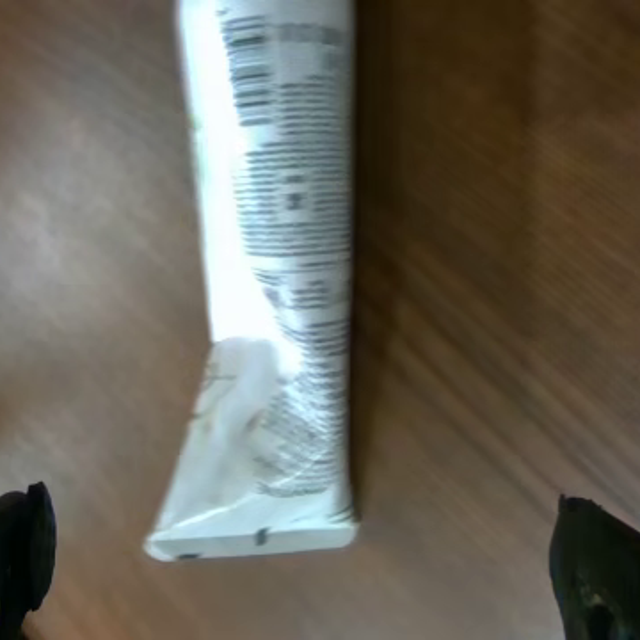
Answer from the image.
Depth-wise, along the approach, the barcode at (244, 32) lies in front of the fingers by 8.9 cm.
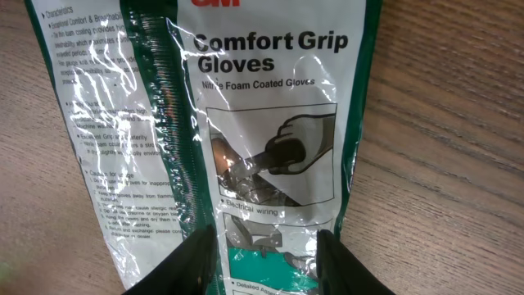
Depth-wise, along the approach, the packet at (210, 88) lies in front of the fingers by 2.3 cm.
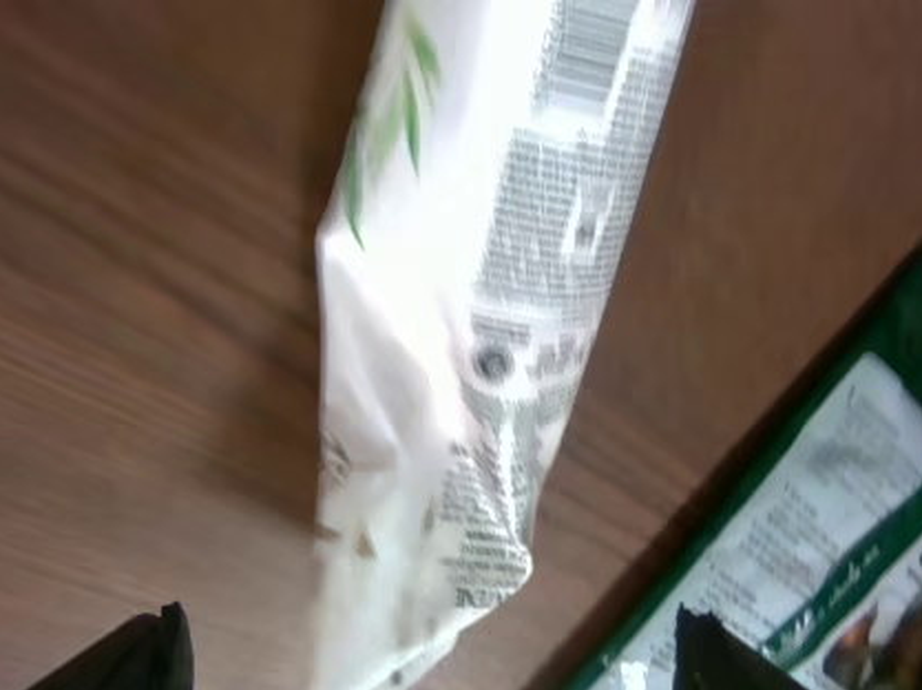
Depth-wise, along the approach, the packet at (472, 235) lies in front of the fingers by 6.5 cm.
